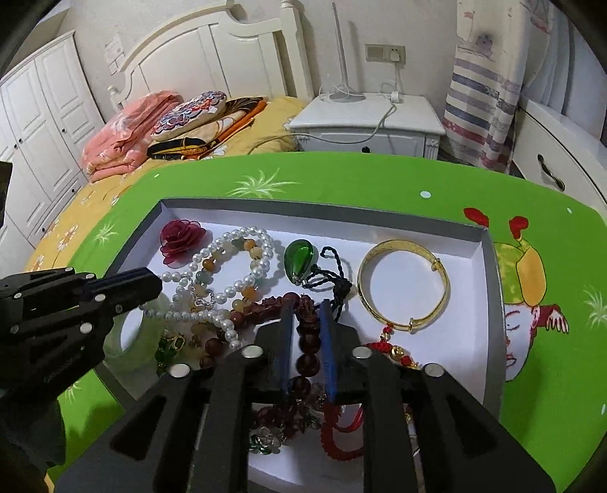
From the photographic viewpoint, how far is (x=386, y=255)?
0.496ft

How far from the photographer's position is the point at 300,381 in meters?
0.099

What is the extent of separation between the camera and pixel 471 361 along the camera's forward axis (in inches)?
3.82

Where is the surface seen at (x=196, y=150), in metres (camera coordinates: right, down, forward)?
(-0.385, -0.356, 0.711)

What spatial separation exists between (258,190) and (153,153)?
0.977 meters

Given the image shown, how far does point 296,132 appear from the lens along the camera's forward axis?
73.7cm

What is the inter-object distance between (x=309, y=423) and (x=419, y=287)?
102 millimetres

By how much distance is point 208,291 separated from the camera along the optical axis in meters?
0.159

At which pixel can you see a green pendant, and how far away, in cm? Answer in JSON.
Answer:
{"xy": [297, 262], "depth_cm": 15.6}

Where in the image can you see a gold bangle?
[402,243]

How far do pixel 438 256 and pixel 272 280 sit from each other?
0.114 metres

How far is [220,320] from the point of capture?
0.426 ft

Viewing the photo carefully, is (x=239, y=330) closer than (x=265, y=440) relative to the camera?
No

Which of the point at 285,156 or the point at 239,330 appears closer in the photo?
the point at 239,330

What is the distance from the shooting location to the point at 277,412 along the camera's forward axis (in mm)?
93

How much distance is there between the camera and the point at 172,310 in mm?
143

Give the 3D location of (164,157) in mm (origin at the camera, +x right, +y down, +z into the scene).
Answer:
(-608, -406, 824)

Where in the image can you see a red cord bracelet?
(338, 436)

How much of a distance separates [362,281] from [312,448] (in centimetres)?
10.3
